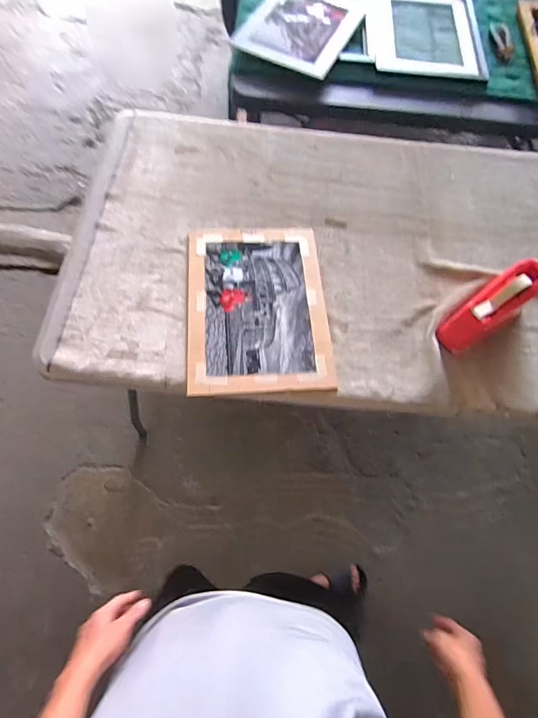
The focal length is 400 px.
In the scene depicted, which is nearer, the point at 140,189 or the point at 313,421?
the point at 140,189

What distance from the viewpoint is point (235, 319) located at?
0.778m

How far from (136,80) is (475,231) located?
2.243 metres

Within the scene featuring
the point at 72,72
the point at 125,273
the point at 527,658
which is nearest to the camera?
the point at 125,273

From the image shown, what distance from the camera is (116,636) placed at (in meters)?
0.514

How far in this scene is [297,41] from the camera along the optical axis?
1.104m

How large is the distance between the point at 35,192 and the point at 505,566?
8.092 ft

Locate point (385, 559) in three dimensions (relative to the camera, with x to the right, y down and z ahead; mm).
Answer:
(393, 674, 1354)

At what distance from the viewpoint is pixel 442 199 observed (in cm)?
96.6

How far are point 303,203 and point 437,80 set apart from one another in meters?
0.616

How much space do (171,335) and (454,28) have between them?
50.82 inches

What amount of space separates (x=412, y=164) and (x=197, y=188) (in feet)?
1.783

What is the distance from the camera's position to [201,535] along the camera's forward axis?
4.432 feet

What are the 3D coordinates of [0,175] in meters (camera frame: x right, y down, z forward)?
(-1.256, -0.858, 1.881)

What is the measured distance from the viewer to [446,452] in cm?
142.3

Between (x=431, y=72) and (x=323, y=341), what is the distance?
3.016ft

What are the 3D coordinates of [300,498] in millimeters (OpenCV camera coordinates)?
(112, 495, 1425)

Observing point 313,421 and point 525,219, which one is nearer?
point 525,219

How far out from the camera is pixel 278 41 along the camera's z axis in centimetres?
108.7

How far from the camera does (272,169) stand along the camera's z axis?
0.956 metres

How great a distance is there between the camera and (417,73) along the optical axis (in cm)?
113.1

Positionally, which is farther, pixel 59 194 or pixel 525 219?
pixel 59 194

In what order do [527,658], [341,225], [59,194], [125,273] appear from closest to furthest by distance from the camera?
[125,273], [341,225], [527,658], [59,194]
